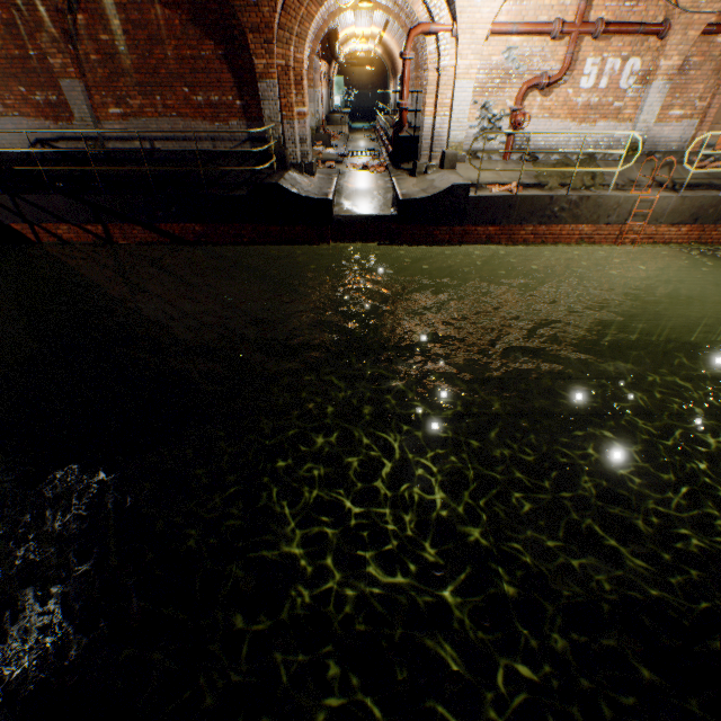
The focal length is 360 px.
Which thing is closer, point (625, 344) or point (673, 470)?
point (673, 470)

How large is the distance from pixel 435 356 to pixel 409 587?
21.1ft

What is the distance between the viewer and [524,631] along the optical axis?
594cm

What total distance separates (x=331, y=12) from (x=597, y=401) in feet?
53.2

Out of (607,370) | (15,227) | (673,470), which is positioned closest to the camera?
(673,470)

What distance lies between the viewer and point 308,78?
14.3 meters

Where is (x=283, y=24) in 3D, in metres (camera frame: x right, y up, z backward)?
(-1.83, 7.97, -8.54)

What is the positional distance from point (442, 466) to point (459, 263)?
541 centimetres

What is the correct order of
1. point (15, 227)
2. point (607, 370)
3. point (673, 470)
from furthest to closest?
point (607, 370) → point (15, 227) → point (673, 470)

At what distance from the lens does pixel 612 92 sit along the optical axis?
9.43 metres

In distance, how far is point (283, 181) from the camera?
29.1 feet

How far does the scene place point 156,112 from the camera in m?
9.67

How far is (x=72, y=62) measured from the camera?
8906mm

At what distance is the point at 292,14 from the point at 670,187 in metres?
10.4

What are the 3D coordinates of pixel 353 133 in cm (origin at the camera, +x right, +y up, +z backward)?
(-48, 1484, -2356)

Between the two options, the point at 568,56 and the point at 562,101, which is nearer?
the point at 568,56

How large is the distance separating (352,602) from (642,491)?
7.04 m

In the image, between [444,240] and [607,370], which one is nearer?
[444,240]

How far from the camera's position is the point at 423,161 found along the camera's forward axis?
10430 mm

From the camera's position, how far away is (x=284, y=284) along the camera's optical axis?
1023 centimetres

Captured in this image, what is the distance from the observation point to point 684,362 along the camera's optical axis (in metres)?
11.1

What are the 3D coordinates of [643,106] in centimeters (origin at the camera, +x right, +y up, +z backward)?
(742, 666, -945)

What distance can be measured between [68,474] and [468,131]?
44.0ft
